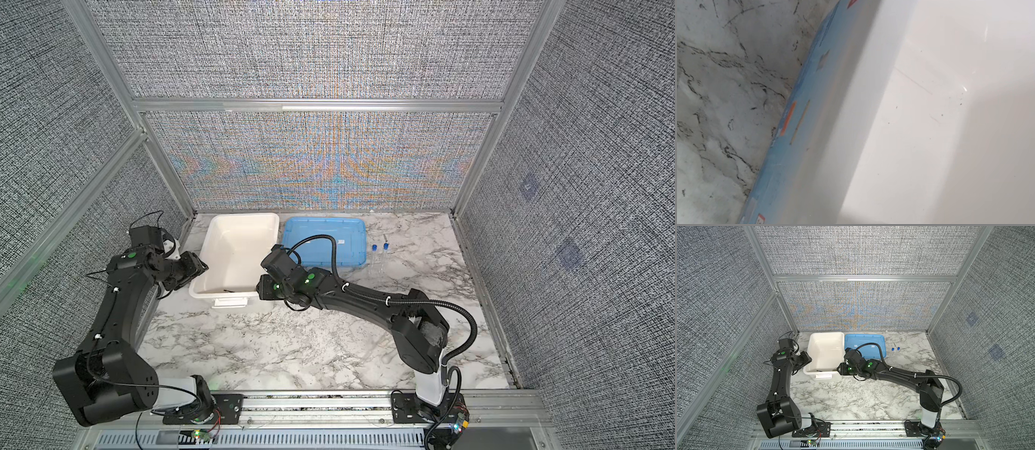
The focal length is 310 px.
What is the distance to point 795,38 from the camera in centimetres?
27.5

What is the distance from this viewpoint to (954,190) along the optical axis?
12.77 inches

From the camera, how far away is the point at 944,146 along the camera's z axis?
1.120 ft

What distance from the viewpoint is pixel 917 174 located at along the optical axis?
32.3 centimetres

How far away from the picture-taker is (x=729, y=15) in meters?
0.248

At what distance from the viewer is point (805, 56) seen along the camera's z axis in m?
0.278

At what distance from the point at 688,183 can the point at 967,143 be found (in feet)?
0.882

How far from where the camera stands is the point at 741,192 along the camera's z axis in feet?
0.776

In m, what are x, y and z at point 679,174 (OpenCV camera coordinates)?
(-0.135, 0.043, 0.214)

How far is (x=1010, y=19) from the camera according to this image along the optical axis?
0.272 m

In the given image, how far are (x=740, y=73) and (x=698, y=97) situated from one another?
3.8 cm

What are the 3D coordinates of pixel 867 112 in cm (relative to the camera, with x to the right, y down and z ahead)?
(0.3, 0.1, 10.1)

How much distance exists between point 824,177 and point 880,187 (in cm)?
21.9

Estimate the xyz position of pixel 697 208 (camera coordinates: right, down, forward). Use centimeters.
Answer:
(-12.3, 6.9, 21.8)

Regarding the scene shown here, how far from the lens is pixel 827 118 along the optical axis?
98 millimetres
